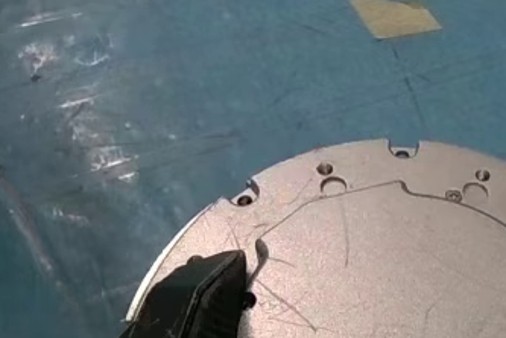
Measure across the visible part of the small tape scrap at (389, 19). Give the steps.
Physical span: about 2.9 cm
Edges: (357, 14), (441, 28)
Span in the image = sqrt((441 - 357)^2 + (28 - 14)^2) = 85 px
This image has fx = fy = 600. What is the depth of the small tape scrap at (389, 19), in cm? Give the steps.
Depth = focal length * physical span / span in the image = 600 * 2.9 / 85 = 20.5 cm
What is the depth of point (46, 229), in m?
0.147
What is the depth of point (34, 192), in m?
0.153
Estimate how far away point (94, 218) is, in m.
0.150
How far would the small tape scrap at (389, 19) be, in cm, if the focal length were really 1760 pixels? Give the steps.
Depth = focal length * physical span / span in the image = 1760 * 2.9 / 85 = 60.0 cm
